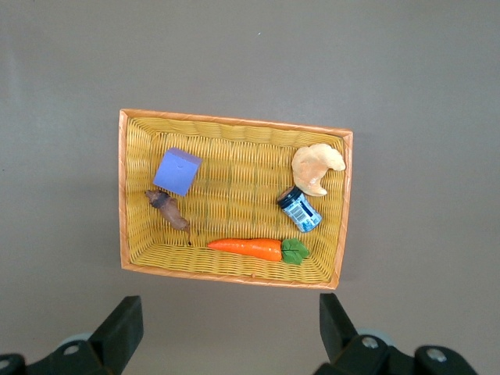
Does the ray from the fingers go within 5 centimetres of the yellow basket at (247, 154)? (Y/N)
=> N
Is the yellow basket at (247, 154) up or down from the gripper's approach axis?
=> up
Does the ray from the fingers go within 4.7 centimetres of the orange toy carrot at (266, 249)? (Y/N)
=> N
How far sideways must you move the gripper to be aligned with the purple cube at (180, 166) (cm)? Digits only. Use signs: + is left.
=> +10.7
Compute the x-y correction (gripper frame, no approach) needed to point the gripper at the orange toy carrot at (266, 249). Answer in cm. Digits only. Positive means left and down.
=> -4.2, +9.9
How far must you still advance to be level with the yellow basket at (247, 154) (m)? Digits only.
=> 0.415
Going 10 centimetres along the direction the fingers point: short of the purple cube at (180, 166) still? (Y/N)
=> Y
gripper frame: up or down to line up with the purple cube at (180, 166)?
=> up
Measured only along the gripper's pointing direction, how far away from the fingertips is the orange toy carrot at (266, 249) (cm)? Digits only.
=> 39.0
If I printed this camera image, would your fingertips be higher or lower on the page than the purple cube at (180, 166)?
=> lower
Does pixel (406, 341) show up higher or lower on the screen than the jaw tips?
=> lower
